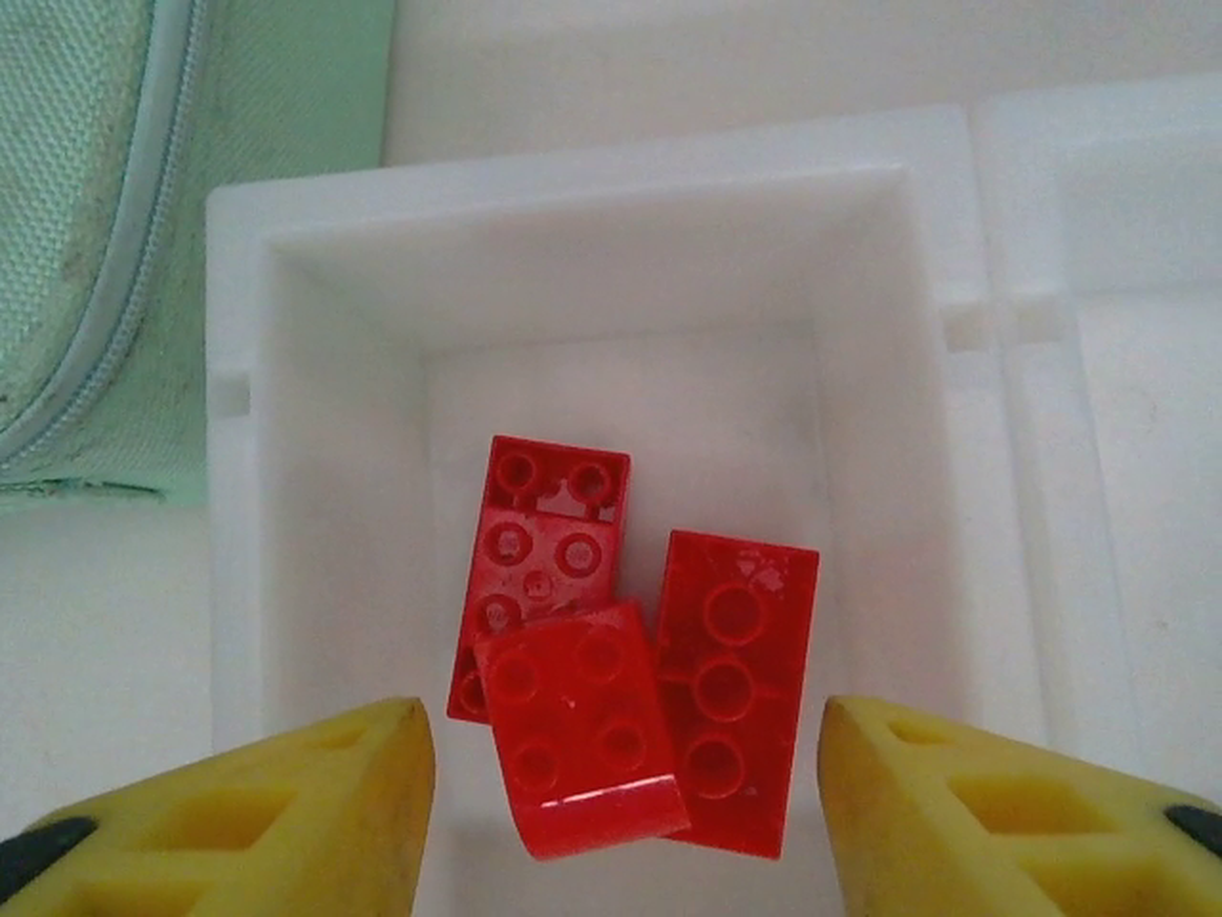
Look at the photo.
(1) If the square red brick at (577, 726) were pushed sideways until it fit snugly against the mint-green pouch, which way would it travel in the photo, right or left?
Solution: Left
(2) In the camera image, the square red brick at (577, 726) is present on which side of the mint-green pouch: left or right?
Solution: Right
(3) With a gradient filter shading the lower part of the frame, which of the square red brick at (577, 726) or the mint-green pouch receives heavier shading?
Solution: The square red brick
